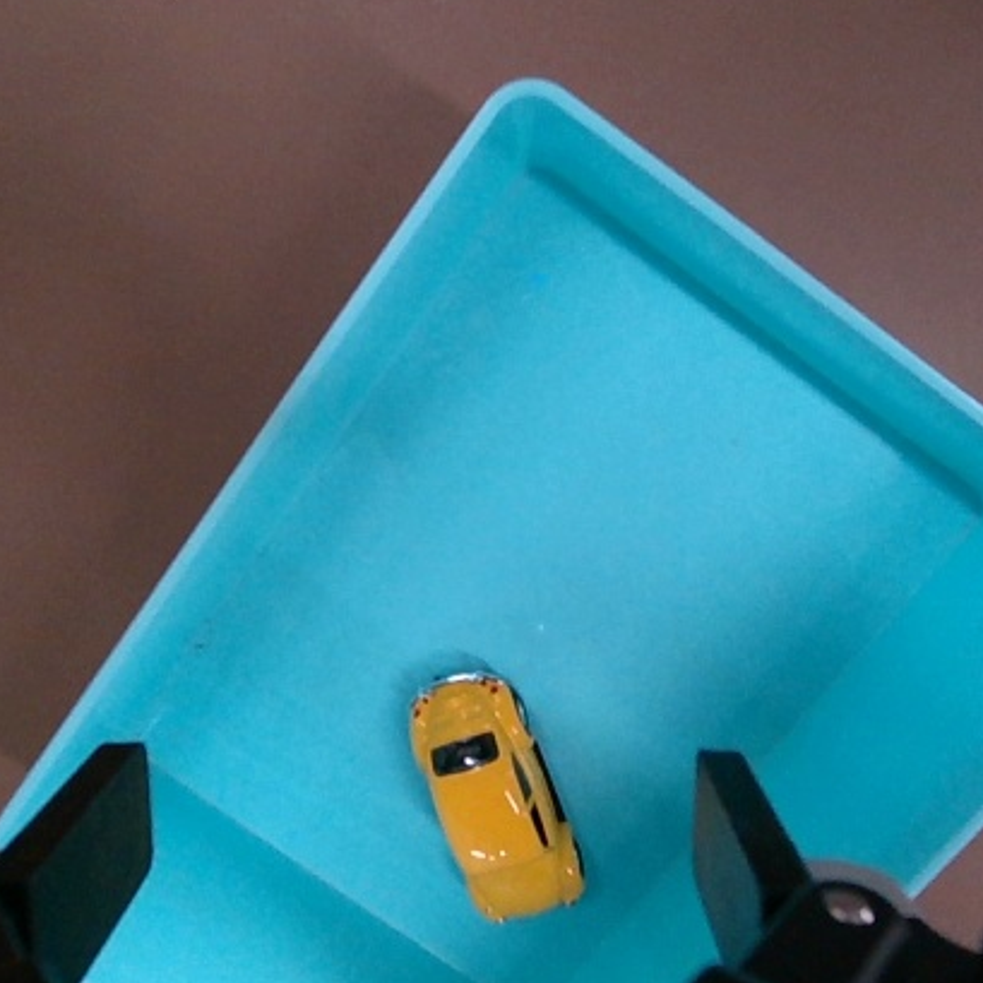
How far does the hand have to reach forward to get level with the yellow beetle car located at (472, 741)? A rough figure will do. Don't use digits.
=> seven inches
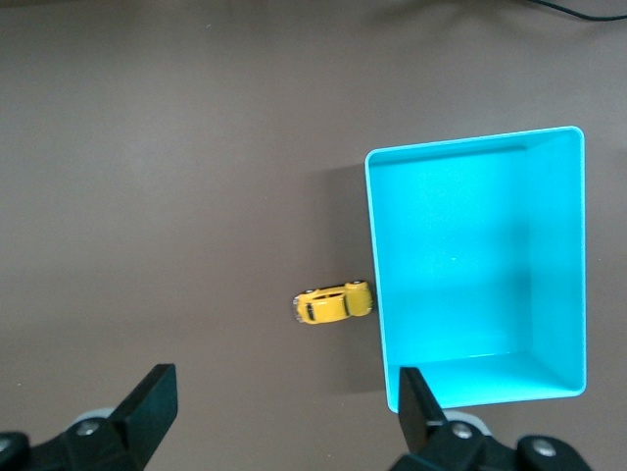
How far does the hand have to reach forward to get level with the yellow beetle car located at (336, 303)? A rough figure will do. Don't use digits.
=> thirteen inches
